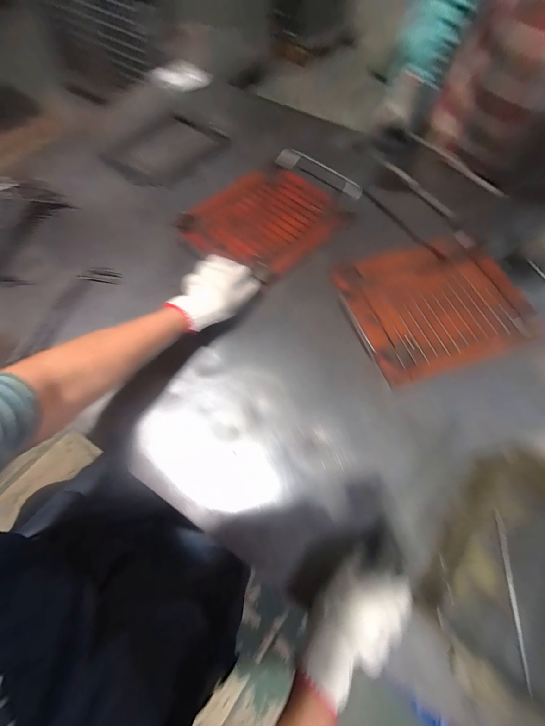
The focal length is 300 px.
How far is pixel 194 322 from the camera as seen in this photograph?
440 millimetres

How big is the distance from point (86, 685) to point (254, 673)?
2.989 ft

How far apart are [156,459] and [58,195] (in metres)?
0.593

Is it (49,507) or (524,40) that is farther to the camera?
(524,40)

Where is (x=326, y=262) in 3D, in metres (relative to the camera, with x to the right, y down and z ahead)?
(0.099, -0.189, 0.572)

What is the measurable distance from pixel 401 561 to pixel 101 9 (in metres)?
2.642

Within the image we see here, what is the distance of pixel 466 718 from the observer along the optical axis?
327mm

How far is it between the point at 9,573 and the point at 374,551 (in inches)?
17.92

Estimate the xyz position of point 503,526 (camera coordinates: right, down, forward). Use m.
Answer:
(0.296, 0.211, 0.398)

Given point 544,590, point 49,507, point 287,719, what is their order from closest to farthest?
point 287,719, point 544,590, point 49,507

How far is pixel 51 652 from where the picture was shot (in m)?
0.213

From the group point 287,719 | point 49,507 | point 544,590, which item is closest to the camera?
point 287,719

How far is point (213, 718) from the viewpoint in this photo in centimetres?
78.7

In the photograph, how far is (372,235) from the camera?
0.599m

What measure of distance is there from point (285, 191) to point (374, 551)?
668 mm

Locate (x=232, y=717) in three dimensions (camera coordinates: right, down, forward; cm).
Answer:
(-10.9, 95.0, 79.1)

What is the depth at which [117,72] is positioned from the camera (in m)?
1.827

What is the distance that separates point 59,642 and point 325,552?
283mm

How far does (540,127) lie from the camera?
0.547 m

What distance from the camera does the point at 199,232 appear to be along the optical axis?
58.8 cm

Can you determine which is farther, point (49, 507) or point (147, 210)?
point (147, 210)

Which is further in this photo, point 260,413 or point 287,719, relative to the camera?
point 260,413

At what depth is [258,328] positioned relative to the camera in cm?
51.0
